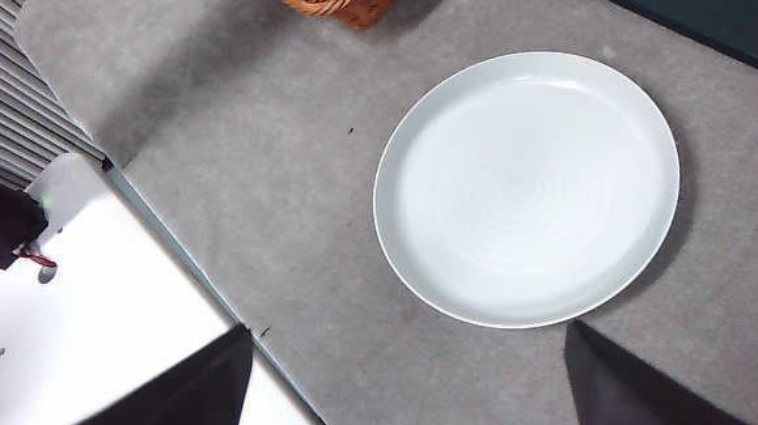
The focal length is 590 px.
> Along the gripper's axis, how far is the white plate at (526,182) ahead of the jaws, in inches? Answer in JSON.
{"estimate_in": 9.8}
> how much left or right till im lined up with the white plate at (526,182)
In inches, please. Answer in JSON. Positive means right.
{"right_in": 2.9}
